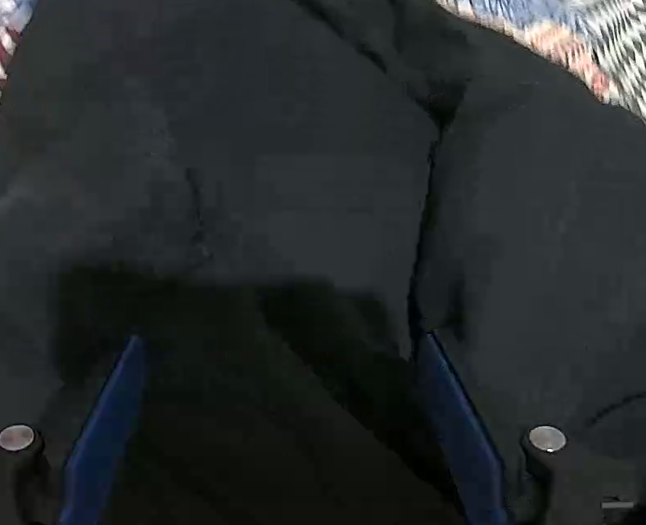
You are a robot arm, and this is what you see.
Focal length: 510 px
How far is pixel (541, 165) from where the picture was taken? A rough figure will do. 6 in.
How far is pixel (132, 257) from where the picture was taken? A rough figure will do. 5 in.
How far is pixel (228, 497) from where the picture was taken? A rough figure will do. 5 in.
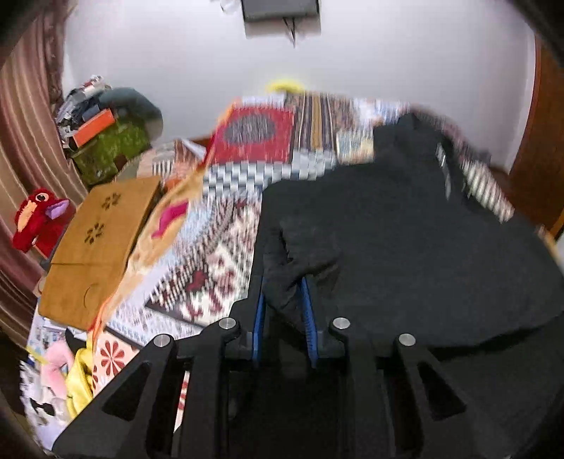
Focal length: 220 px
How far is pixel (439, 311) from where the picture was taken? A rough figure will do. 6 in.
How far is pixel (282, 72) from where the picture was taken? A rough figure will do. 40 in.
How far is pixel (243, 224) from where the picture was taken? A rough figure will do. 12 in.
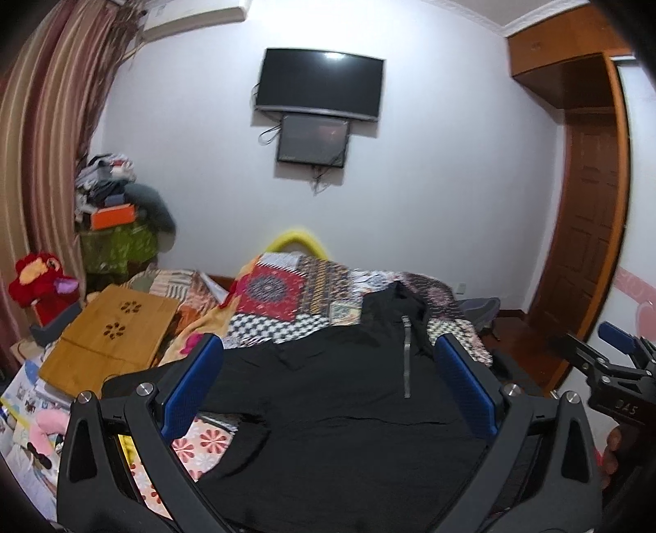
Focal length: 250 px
How far is pixel (425, 424) from where the picture was taken? A rough figure will do. 14 in.
How far is pixel (425, 155) from where the picture was taken? A rough figure will do. 56 in.
How far is pixel (378, 178) from where the picture was taken? A rough figure will do. 58 in.
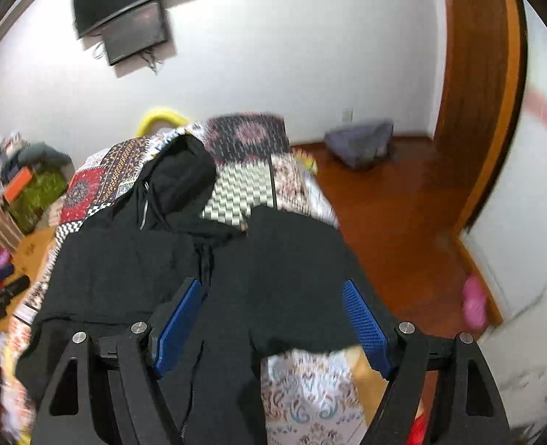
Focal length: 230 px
How far is pixel (278, 50) from where the picture was taken? A rough figure will do. 41 in.
How far is pixel (294, 194) from where the picture was taken? A rough figure will do. 20 in.
How far is pixel (165, 255) from where the picture was taken? A rough figure will do. 14 in.
